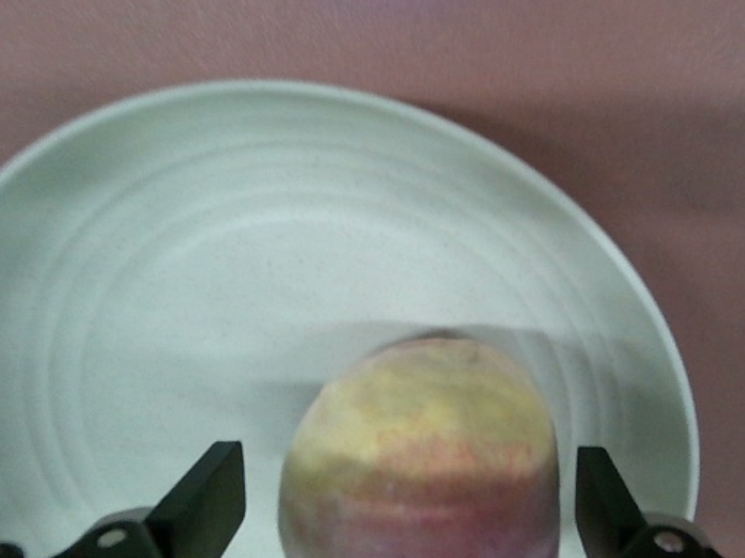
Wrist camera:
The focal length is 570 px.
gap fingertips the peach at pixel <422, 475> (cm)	3.8
